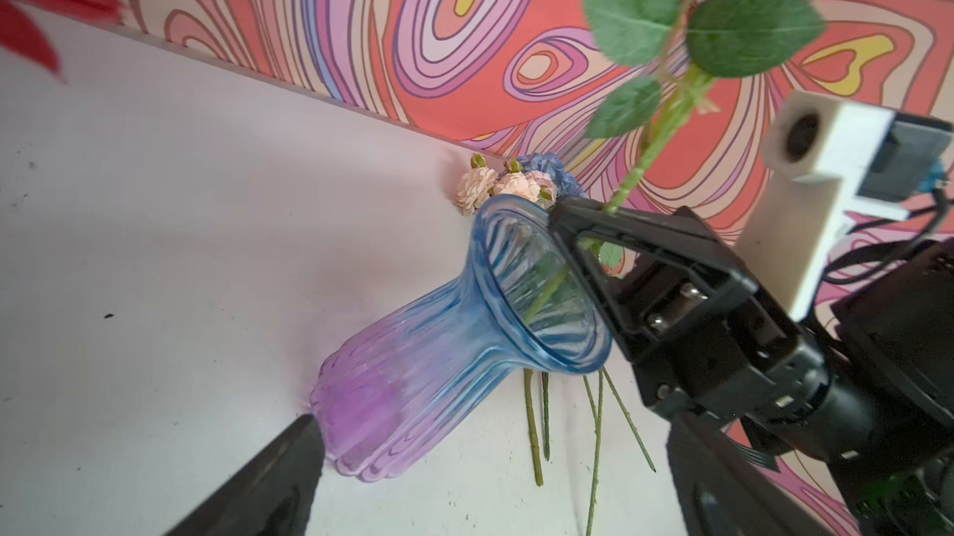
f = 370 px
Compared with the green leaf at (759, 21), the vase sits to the left in the photo.
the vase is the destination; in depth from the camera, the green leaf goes farther
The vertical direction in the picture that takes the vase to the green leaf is up.
